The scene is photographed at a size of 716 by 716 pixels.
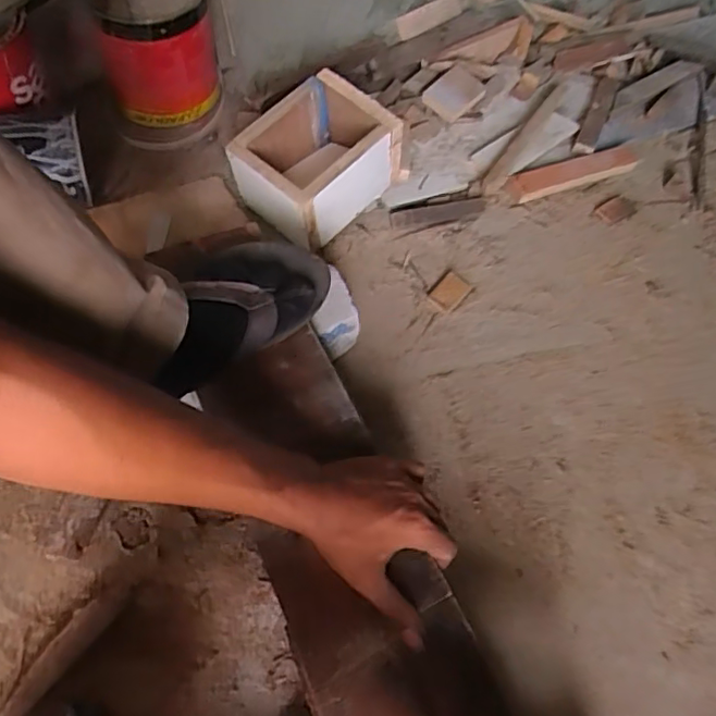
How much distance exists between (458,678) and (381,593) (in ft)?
0.25

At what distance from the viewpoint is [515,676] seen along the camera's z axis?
539 mm

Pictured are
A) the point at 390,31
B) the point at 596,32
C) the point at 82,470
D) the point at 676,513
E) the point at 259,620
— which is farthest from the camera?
the point at 596,32

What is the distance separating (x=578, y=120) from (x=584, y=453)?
52.0cm

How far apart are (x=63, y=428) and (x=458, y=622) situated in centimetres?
31.2

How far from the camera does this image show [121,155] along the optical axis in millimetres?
838

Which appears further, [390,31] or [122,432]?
[390,31]

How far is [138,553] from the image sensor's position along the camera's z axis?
553mm

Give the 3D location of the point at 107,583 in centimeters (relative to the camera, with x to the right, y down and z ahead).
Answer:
(-21.3, 19.2, 53.8)

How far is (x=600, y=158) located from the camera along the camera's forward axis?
0.87 meters

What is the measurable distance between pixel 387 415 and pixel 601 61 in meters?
0.70

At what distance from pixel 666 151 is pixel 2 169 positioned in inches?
35.08

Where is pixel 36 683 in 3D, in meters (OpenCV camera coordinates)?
(-0.244, 0.248, 0.482)

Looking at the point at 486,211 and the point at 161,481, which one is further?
the point at 486,211

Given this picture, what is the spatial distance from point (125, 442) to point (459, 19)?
859 millimetres

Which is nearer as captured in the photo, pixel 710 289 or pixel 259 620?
pixel 259 620

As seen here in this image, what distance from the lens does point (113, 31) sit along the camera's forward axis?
2.402 ft

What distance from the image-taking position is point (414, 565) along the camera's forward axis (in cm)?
48.0

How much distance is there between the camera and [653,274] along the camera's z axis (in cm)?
77.7

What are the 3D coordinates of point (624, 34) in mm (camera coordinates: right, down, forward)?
(434, -528, 1024)

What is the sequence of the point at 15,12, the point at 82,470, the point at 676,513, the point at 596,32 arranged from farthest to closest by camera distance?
the point at 596,32, the point at 15,12, the point at 676,513, the point at 82,470

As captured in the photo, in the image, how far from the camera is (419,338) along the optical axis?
0.70 m

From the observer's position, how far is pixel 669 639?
22.09 inches
